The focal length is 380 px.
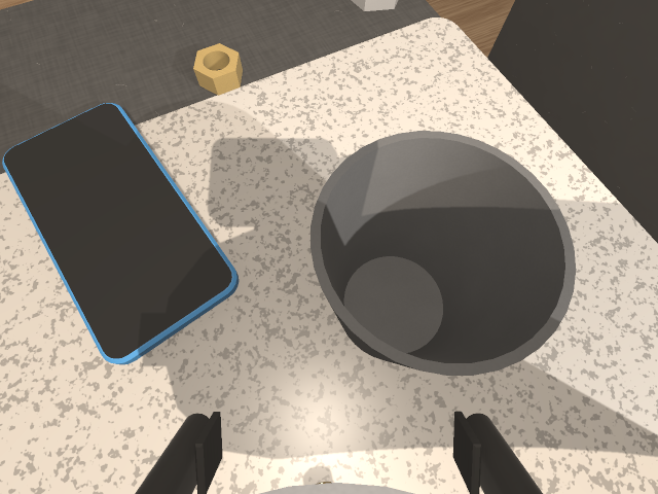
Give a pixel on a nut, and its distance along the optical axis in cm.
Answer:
(218, 61), 24.1 cm

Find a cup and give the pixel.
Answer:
(442, 253)

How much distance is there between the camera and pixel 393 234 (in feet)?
0.578

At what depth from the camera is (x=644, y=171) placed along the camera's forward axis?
1.574ft

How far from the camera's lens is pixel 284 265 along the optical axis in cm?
19.6

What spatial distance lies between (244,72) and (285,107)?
0.136ft

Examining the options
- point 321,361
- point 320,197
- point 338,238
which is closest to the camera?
point 320,197

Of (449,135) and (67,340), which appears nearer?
(449,135)

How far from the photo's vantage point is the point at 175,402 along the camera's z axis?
169 mm

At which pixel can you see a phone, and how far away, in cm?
(118, 232), 19.2 cm

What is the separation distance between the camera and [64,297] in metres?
0.186

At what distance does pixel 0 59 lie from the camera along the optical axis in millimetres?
247

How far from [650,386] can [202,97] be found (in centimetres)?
28.8

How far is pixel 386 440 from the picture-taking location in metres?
0.165

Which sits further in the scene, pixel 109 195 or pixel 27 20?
pixel 27 20

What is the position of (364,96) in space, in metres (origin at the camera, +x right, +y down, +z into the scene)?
(0.023, -0.096, 0.241)

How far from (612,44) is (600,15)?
0.119ft

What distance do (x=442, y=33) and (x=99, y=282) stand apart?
0.873 ft

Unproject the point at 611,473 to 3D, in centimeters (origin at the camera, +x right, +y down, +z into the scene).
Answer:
(12.2, 9.8, 16.3)

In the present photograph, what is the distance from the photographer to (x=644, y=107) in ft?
1.472
